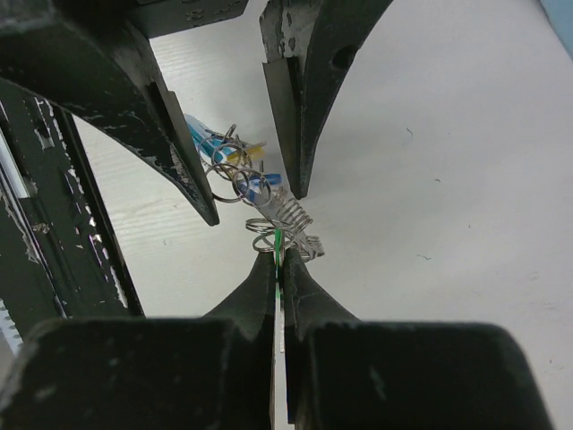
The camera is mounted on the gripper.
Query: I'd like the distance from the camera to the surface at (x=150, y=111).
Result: approximately 9.5 cm
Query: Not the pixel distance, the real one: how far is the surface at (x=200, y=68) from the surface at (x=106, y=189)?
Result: approximately 14.3 cm
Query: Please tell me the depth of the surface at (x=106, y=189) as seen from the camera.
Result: approximately 33.0 cm
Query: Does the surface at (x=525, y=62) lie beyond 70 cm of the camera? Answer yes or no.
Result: no
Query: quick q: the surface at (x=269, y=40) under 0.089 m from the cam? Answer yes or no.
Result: no
